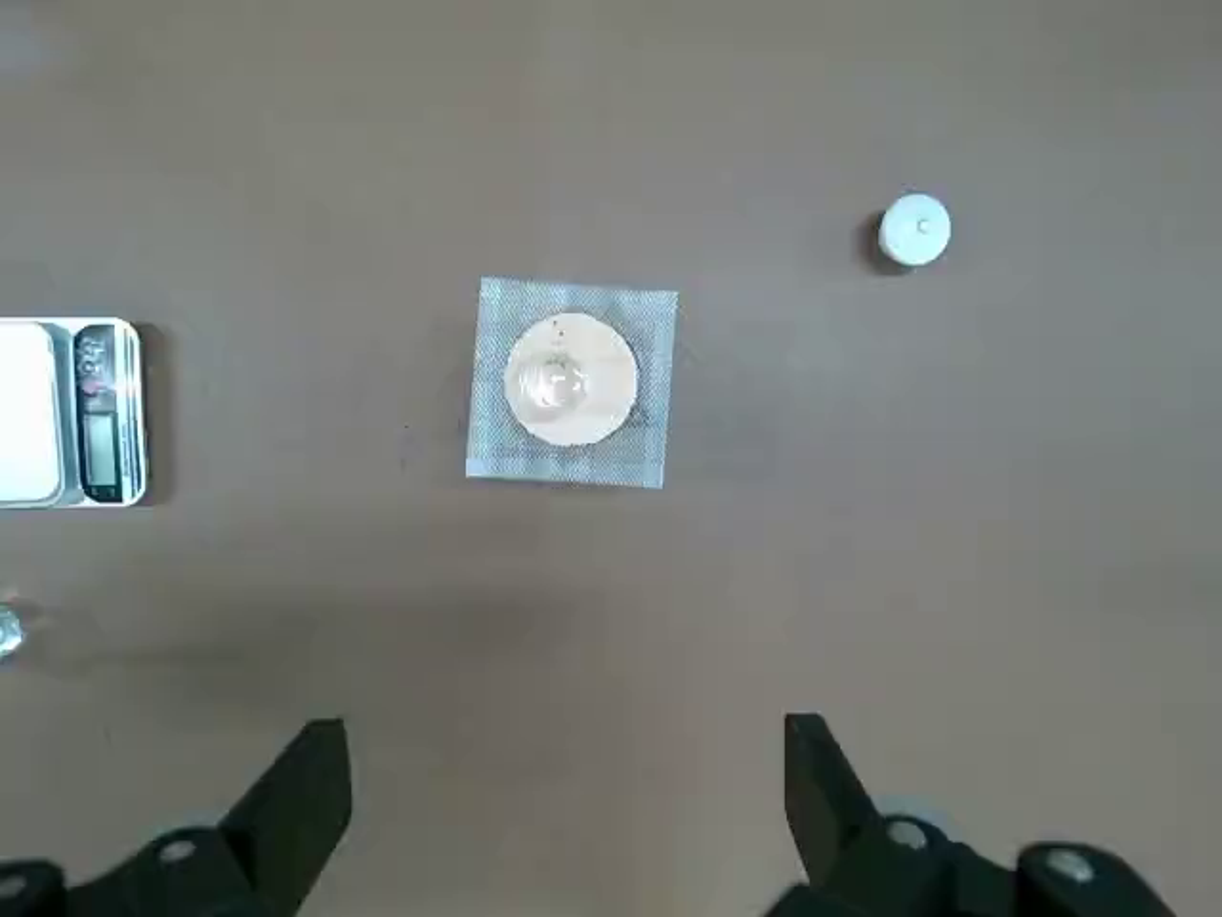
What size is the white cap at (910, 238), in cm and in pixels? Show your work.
Real size ≈ 5.2 cm
Edges: (899, 263), (931, 198)
Size in the image = √((931 - 899)² + (263 - 198)²) = 72 px
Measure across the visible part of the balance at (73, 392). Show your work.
Real size ≈ 14.6 cm
Edges: (73, 319), (73, 507)
Size in the image = 507 - 319 = 188 px
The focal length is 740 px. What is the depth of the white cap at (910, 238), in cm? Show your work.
Depth = focal length × real size / size in the image = 740 × 5.2 / 72 = 53.4 cm
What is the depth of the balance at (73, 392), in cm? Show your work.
Depth = focal length × real size / size in the image = 740 × 14.6 / 188 = 57.5 cm
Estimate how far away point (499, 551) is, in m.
0.603
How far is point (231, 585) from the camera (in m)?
0.605
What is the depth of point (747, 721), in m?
0.612
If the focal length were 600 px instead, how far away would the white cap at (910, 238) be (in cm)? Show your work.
Depth = focal length × real size / size in the image = 600 × 5.2 / 72 = 43.3 cm
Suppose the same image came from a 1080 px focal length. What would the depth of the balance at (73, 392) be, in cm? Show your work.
Depth = focal length × real size / size in the image = 1080 × 14.6 / 188 = 83.9 cm
